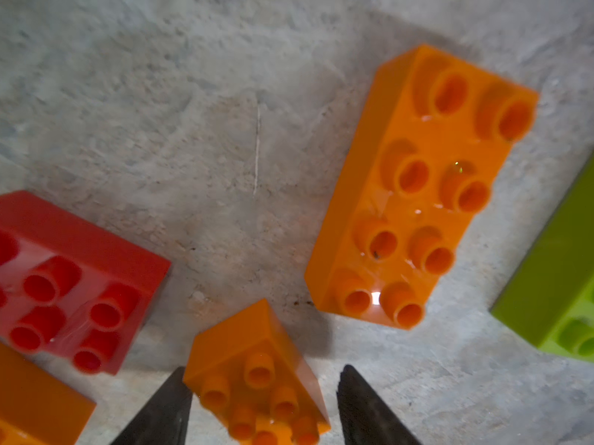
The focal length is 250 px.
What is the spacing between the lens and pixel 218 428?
0.334ft

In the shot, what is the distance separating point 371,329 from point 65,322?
99 millimetres

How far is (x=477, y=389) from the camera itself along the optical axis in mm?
117

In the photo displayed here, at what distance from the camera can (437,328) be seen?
10.3cm

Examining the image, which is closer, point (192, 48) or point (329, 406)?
point (192, 48)

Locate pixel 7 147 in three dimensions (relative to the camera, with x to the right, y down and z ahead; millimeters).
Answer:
(-79, -20, 59)

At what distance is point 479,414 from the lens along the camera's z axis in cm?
12.2

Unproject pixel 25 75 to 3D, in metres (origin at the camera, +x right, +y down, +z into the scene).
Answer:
(-0.068, -0.035, 0.056)

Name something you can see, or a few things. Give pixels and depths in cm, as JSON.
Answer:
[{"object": "small orange brick", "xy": [250, 338], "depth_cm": 7.3}]

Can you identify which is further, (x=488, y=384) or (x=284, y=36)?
(x=488, y=384)

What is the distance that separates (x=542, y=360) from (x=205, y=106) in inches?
6.32

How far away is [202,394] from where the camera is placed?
68 mm

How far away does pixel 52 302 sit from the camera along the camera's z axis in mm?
52

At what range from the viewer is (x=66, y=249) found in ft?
0.18

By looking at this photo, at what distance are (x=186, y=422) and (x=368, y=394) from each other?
62 millimetres

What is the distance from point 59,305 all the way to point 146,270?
2.3 cm

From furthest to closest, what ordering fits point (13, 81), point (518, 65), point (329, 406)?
point (329, 406)
point (518, 65)
point (13, 81)

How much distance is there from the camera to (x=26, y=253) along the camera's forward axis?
0.172 feet
